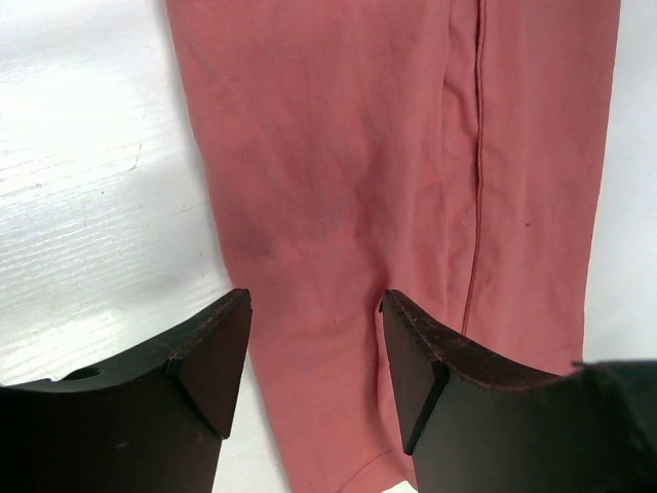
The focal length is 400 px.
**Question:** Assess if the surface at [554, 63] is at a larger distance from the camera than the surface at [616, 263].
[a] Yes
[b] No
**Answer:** b

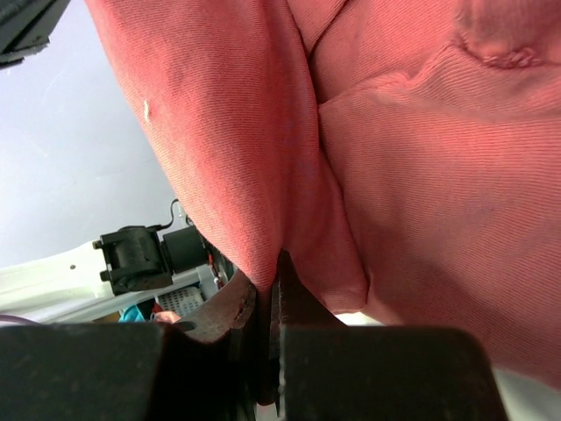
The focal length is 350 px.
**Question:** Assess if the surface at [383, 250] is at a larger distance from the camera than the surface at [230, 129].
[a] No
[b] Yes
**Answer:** b

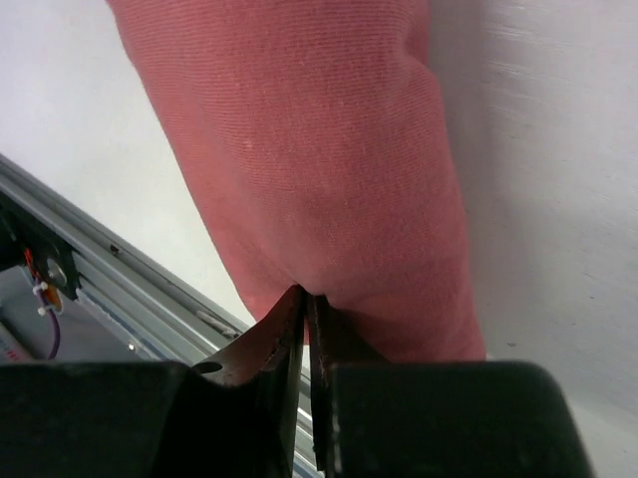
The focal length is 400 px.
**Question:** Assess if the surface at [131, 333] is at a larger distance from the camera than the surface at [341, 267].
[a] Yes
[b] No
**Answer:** a

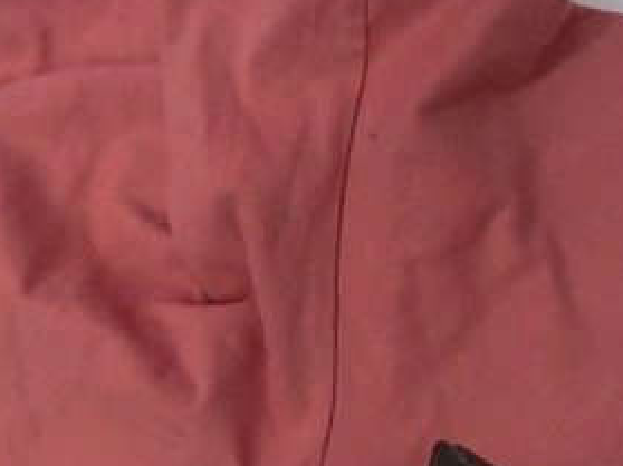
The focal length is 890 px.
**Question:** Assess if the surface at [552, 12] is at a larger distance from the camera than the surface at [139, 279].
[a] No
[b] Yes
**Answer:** a

